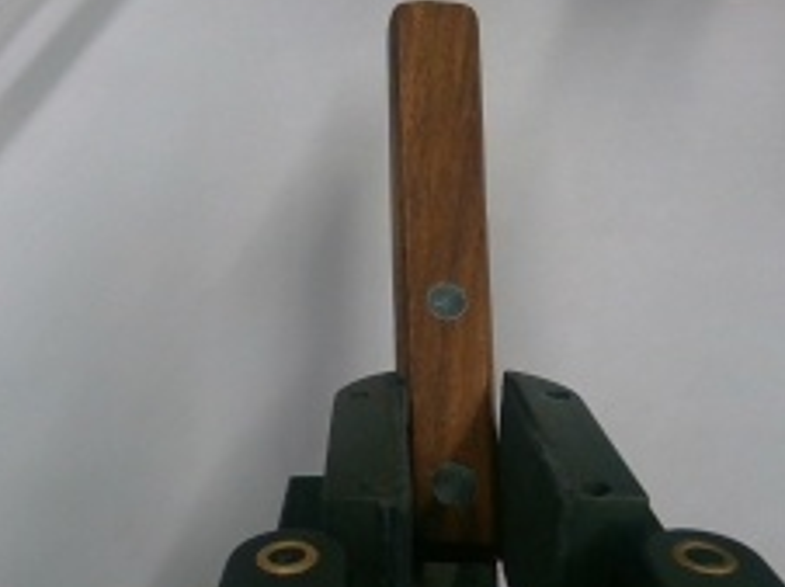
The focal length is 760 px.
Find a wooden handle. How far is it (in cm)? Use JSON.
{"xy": [439, 237], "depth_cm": 10.1}
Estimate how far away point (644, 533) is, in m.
0.072
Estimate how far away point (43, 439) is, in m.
0.147
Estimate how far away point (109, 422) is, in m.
0.149
